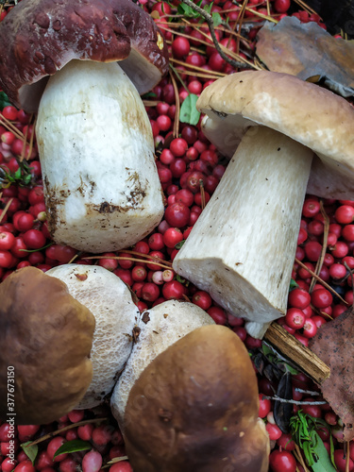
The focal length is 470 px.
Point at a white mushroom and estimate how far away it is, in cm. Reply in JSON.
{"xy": [96, 159], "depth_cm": 17.9}
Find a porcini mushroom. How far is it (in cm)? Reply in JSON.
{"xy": [107, 323], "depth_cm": 17.3}
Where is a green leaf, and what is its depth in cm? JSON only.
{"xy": [73, 446], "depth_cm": 18.6}
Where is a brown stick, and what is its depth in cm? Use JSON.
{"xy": [297, 353], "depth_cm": 19.3}
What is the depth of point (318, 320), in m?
0.208
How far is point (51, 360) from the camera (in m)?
0.155
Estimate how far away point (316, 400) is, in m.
0.198
